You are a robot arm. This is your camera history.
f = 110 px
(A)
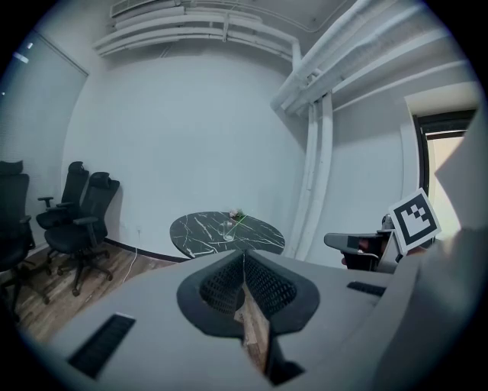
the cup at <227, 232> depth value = 68.5 centimetres
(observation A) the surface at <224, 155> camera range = 120.4 centimetres
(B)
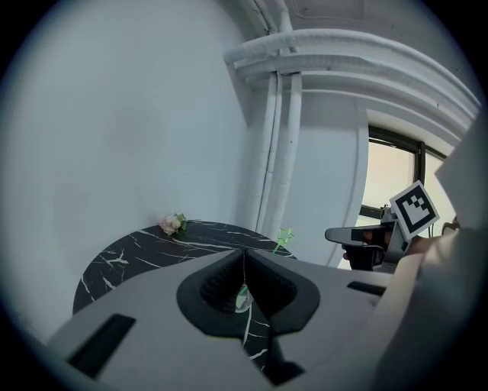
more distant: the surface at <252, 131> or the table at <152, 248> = the surface at <252, 131>
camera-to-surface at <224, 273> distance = 7.8 centimetres
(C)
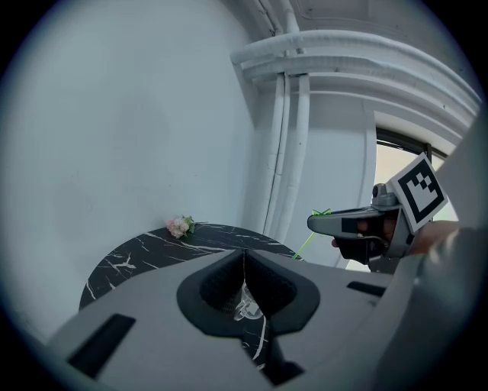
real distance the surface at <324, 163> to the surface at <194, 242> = 116.7 centimetres
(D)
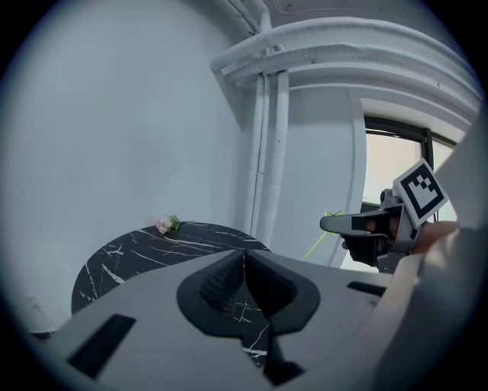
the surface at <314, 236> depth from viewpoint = 93.2 centimetres
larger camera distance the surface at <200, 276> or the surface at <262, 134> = the surface at <262, 134>
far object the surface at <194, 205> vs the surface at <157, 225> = the surface at <194, 205>
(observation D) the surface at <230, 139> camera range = 112.0 centimetres
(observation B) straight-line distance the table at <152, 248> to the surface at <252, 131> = 132.5 centimetres
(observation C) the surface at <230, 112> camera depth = 83.5 centimetres
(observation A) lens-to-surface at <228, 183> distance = 125.1 centimetres
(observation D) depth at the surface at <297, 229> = 101.4 centimetres
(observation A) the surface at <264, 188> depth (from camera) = 134.1 centimetres
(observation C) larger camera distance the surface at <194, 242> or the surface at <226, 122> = the surface at <226, 122>
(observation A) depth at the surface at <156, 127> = 100.4 centimetres
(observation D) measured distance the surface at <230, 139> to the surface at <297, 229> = 112.2 centimetres
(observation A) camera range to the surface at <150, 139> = 101.0 centimetres
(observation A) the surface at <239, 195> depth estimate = 129.3 centimetres
